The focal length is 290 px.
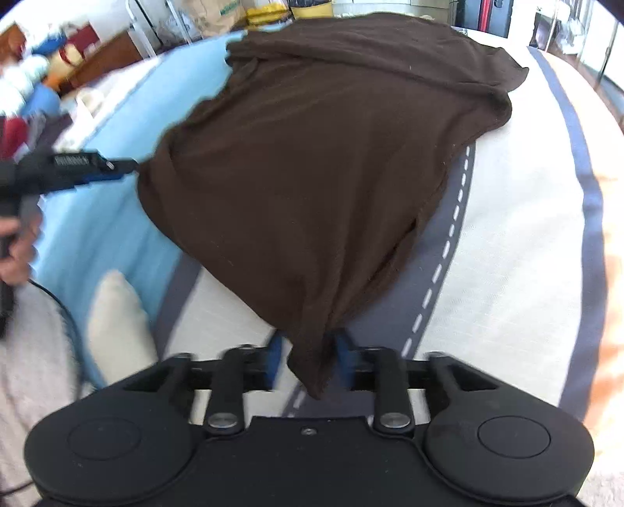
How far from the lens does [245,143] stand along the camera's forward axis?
11.08 inches

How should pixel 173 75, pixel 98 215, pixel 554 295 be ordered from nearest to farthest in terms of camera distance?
pixel 554 295
pixel 98 215
pixel 173 75

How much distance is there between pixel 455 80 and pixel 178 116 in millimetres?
411

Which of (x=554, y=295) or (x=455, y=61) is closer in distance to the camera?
(x=554, y=295)

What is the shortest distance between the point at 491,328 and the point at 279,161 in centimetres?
23.4

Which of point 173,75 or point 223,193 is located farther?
point 173,75

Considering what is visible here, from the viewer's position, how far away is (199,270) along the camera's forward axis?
0.256 meters

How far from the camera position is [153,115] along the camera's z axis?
422mm

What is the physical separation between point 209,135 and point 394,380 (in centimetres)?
32.6

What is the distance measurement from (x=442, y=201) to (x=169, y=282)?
0.260 metres

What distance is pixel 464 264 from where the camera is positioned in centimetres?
20.3

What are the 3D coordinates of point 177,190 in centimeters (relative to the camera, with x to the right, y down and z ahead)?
(-13.3, -8.3, 27.2)

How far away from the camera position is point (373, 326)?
203mm

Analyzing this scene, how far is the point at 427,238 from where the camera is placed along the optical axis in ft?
0.713

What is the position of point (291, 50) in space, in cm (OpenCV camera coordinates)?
(-2.3, -33.0, 34.5)

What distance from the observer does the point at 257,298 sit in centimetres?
20.6

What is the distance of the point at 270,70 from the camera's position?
33.5 cm

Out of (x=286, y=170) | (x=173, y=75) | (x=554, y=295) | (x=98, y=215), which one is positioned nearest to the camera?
(x=554, y=295)

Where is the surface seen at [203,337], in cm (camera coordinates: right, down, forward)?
(-8.5, 5.5, 22.8)

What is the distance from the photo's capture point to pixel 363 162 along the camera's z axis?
244mm

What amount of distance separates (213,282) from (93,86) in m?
1.039

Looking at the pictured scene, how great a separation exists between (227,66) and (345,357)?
0.565m
